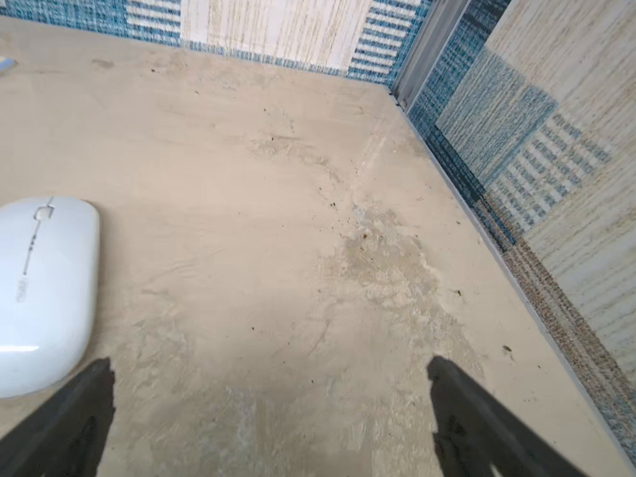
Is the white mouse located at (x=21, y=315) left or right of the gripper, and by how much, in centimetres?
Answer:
Close to 11.7 centimetres left.
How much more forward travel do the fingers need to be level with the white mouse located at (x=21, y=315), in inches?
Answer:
1.9 inches ahead.
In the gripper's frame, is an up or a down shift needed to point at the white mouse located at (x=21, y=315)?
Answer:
The gripper should go down.
